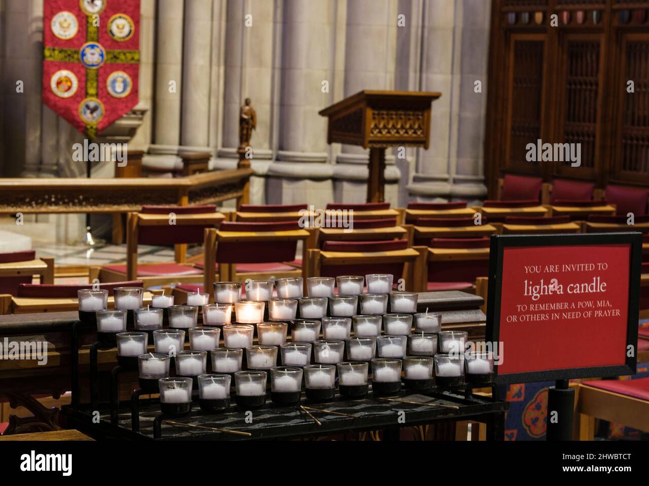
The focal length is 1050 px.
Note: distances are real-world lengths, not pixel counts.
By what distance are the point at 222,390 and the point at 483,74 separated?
33.6 feet

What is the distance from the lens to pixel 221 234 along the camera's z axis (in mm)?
6673

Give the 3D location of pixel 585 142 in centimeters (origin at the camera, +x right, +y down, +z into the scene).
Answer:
(292, -113, 1172)

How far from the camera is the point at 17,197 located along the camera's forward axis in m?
8.48

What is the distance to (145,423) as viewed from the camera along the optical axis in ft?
8.98

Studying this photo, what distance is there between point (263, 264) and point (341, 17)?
499cm

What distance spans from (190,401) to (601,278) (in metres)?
1.21

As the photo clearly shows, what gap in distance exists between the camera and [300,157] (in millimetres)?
11836

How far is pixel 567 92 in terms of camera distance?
1182 cm

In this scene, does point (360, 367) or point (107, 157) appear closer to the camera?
point (360, 367)

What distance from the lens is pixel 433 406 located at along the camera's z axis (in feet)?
9.19

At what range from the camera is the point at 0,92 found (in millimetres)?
11536

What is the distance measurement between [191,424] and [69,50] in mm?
9150

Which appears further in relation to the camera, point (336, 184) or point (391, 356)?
point (336, 184)

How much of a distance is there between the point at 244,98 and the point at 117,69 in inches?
61.4

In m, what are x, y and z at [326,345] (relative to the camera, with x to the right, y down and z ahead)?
(0.01, 0.28, 2.82)

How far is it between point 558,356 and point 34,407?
1522 mm

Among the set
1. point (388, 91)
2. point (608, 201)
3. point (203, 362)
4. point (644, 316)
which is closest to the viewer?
point (203, 362)

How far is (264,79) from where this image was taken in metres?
12.1

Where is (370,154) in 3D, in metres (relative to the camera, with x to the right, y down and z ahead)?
(0.40, -0.77, 9.08)

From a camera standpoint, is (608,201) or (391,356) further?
(608,201)

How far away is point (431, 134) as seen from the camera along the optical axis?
12.3 metres

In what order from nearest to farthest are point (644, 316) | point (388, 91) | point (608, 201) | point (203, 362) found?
1. point (203, 362)
2. point (644, 316)
3. point (388, 91)
4. point (608, 201)
